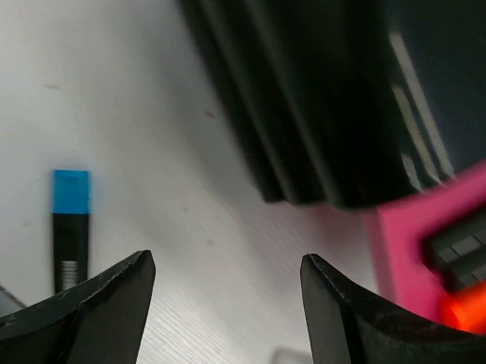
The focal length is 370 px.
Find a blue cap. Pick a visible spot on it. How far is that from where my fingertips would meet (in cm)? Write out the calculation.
Where the fingertips would meet: at (225, 261), depth ≈ 14.9 cm
Blue cap: at (71, 191), depth ≈ 27.8 cm
Ahead = object depth − fingertip depth = 27.8 − 14.9 = 12.9 cm
Right of the fingertips ≈ -12.1 cm
Down from the fingertips ≈ -3.8 cm
Distance = √(ahead² + right² + down²) = √(12.9² + (-12.1)² + (-3.8)²) = 18.1 cm
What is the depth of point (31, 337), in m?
0.066
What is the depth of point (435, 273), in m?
0.214
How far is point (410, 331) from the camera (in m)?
0.071
